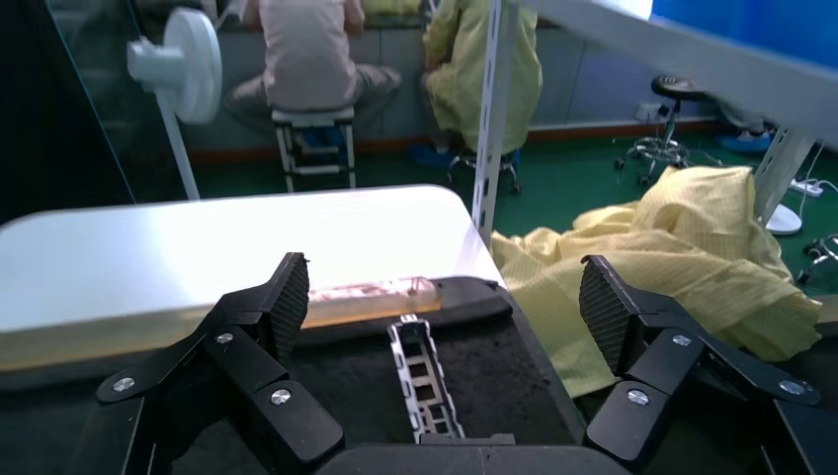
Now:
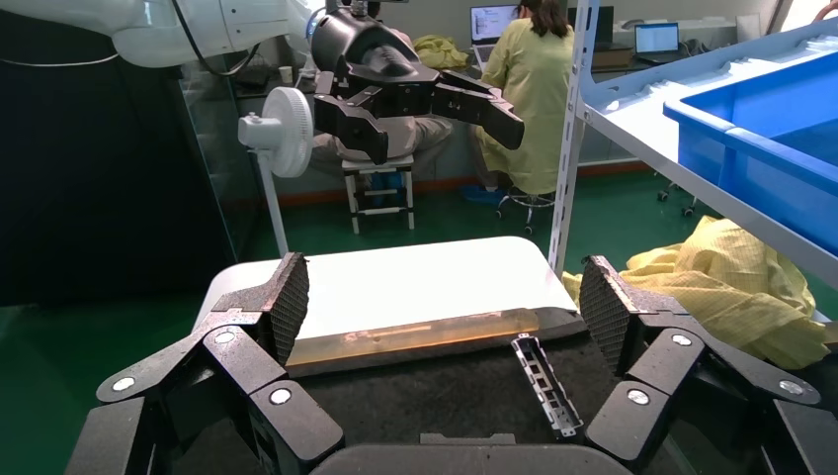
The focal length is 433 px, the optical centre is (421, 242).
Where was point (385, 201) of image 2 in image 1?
[325, 160]
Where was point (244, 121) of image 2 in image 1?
[133, 49]
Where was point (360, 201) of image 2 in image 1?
[297, 160]
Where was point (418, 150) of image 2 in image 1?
[360, 103]
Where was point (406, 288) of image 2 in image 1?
[270, 249]
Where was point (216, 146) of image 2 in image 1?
[120, 89]
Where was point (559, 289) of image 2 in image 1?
[482, 252]
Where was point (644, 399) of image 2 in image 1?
on the gripper
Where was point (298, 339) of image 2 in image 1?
[73, 323]
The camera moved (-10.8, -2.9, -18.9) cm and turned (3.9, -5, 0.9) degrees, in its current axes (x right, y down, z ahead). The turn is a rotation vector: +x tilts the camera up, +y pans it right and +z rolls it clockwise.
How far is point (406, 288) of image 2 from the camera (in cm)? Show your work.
Match in image 1: (270, 249)
Lens distortion: small
Without the rotation = (270, 249) rotated by (-3.9, 5, -0.9) degrees = (311, 280)
Parallax in x = 311 - 406 = -95 px
Pixels from centre = 311 - 421 = -110 px
Depth = (focal length * move right - pixels from centre * move ahead) / parallax = (433 * (-10.8) - (-110) * (-18.9)) / (-95) = (-4676.4 - 2079) / (-95) = -6755.4 / (-95) = 71.1 cm
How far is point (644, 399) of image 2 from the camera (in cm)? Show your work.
Match in image 1: it moves with the camera, so can't triangulate
Depth: about 8.2 cm
